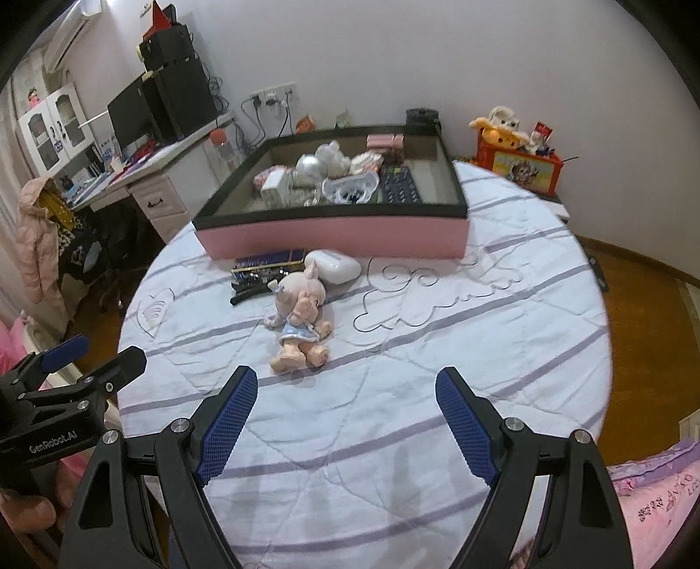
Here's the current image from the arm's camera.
Determine whether the doll at 300,322 or the dark blue box at 267,265 is closer to the camera. Answer in a sentence. Answer: The doll is nearer.
Of the remote control at 400,186 and the black hair clip at 254,291, which one is farther from the camera? Answer in a sentence. Answer: It would be the remote control.
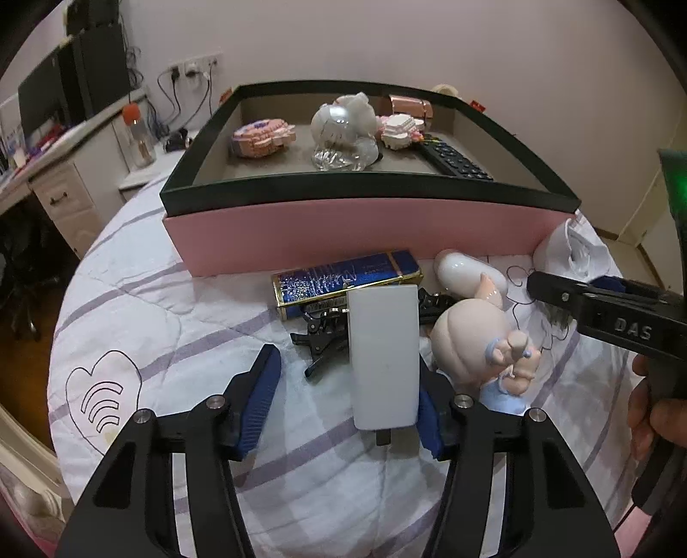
Determine whether the doll figurine at 477,344 or the black clip at 322,339 is closer to the camera. Answer in a sentence. Answer: The doll figurine is nearer.
Of the spot at pixel 240,225 and the white rectangular block at 384,356, which one is farther from the camera? Answer in a sentence. Answer: It would be the spot at pixel 240,225.
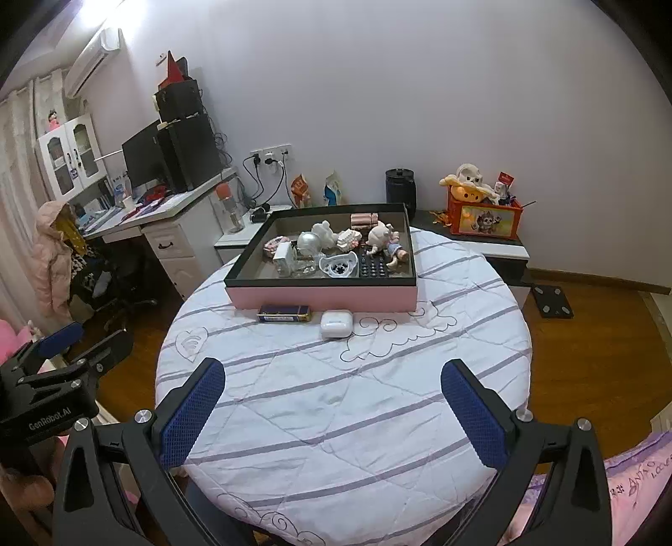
Determine whether the blue tin at 284,314 or the spot at pixel 433,242 is closer to the camera. Answer in a sentence. Answer: The blue tin at 284,314 is nearer.
Of the spot at pixel 146,398 and the round table at 336,399, which one is farther from the camera? Answer in a sentence. Answer: It would be the spot at pixel 146,398.
